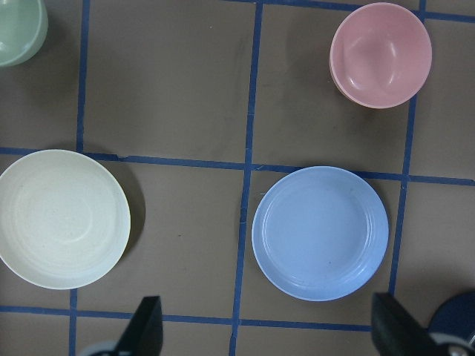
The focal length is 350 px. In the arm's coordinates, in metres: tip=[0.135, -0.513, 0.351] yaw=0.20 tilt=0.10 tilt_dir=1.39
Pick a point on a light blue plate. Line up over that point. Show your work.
Light blue plate: at (319, 233)
Spot straight below the gripper: (239, 211)
Gap right in the image ≈ 0.120 m
Gap up in the image ≈ -0.037 m
Image right, in the arm's axes = (cos(yaw), sin(yaw)) = (cos(0.20), sin(0.20)) = (0.980, 0.199)
Image up, in the arm's axes = (-sin(yaw), cos(yaw)) = (-0.199, 0.980)
Move = gap right · image right + gap up · image up = 0.120 · (0.980, 0.199) + (-0.037) · (-0.199, 0.980) = (0.125, -0.012) m
Goal = tip + move = (0.135, -0.513) + (0.125, -0.012) = (0.260, -0.525) m
Length of the move = √(0.125² + (-0.012)²) = 0.126 m
Lined up to begin with (within 0.02 m)? 0.126 ≥ 0.02, so no
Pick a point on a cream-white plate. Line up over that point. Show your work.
Cream-white plate: at (61, 219)
Spot straight below the gripper: (239, 211)
Gap right in the image ≈ -0.260 m
Gap up in the image ≈ -0.004 m
Image right, in the arm's axes = (cos(yaw), sin(yaw)) = (cos(0.20), sin(0.20)) = (0.980, 0.199)
Image up, in the arm's axes = (-sin(yaw), cos(yaw)) = (-0.199, 0.980)
Move = gap right · image right + gap up · image up = -0.260 · (0.980, 0.199) + (-0.004) · (-0.199, 0.980) = (-0.254, -0.056) m
Goal = tip + move = (0.135, -0.513) + (-0.254, -0.056) = (-0.119, -0.569) m
Length of the move = √((-0.254)² + (-0.056)²) = 0.260 m
Lined up to begin with (within 0.02 m)? 0.260 ≥ 0.02, so no
